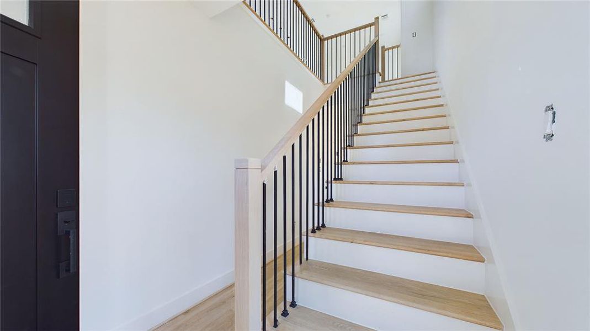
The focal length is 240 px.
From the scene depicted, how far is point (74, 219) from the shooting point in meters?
1.17

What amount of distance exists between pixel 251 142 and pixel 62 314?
5.93 ft

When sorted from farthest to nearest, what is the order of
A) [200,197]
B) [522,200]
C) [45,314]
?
[200,197]
[45,314]
[522,200]

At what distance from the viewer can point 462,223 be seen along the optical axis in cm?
143

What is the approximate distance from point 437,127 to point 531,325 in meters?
1.81

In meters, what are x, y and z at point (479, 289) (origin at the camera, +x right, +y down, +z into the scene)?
(0.91, 0.61, 1.20)

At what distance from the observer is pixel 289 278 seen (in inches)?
56.2

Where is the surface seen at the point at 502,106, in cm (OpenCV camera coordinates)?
(91, -26, 107)

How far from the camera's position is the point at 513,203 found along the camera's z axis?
94 cm

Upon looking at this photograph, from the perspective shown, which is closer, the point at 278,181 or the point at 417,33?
the point at 278,181

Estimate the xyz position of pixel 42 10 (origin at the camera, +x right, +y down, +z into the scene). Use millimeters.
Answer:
(-1106, -680, 1062)

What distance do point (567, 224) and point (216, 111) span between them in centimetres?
212

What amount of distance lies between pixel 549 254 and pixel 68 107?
1973mm

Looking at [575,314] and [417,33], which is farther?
[417,33]

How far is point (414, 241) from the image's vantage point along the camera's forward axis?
1452mm

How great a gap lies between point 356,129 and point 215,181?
163 cm

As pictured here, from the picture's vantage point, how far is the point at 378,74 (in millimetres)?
4637

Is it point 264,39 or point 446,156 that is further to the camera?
point 264,39

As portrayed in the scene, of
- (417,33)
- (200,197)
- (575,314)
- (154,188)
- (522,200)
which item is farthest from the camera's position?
(417,33)

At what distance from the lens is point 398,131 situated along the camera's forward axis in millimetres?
2387

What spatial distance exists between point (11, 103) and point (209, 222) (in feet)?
4.41

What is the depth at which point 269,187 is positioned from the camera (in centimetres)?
288

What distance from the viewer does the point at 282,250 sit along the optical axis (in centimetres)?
297
